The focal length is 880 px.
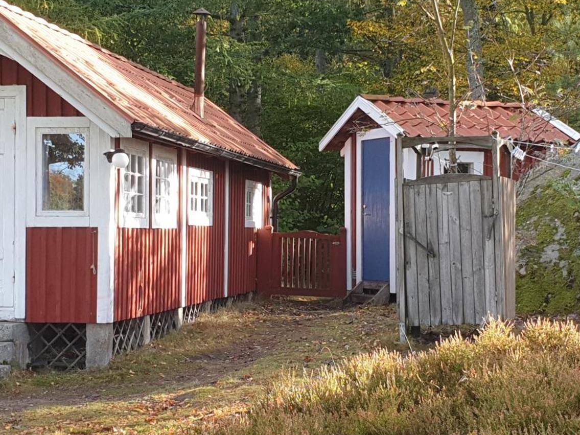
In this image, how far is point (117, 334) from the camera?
10.2m

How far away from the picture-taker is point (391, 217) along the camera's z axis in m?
14.7

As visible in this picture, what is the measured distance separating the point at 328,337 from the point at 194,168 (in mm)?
3360

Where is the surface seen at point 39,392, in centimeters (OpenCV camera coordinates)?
(-253, 177, 880)

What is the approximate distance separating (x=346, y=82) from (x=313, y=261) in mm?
8738

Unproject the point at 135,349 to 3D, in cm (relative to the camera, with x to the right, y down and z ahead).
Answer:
(-188, 160, 1064)

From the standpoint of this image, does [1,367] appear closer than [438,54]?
Yes

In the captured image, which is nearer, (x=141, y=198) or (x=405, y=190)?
(x=405, y=190)

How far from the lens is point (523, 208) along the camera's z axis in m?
12.0

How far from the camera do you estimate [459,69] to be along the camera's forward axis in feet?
69.5

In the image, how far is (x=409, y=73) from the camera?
22644 mm

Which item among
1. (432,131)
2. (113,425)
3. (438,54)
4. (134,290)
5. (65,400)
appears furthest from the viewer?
(438,54)

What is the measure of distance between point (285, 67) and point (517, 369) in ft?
63.4

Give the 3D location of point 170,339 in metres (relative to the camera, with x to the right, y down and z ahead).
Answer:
(-1.55, 1.58, 11.36)

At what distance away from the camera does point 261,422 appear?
16.8ft

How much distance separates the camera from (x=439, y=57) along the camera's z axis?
21.2m

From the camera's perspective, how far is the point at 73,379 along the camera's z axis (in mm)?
9226

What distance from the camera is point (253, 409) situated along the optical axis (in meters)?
5.59

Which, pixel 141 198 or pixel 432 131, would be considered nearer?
pixel 141 198

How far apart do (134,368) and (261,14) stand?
14.7 m

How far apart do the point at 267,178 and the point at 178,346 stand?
724 cm

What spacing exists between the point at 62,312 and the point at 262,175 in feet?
26.7

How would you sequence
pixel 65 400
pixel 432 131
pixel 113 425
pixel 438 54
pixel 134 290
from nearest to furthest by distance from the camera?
1. pixel 113 425
2. pixel 65 400
3. pixel 134 290
4. pixel 432 131
5. pixel 438 54
